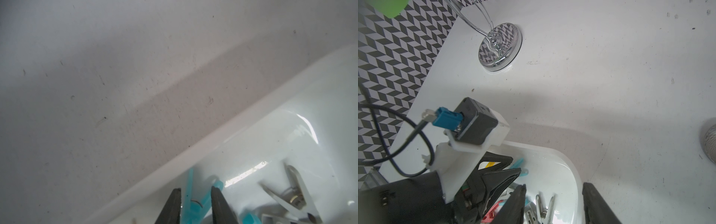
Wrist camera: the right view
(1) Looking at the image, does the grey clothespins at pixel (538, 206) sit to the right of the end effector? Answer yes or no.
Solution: No.
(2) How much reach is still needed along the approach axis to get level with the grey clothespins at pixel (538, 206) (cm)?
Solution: 6.0 centimeters.
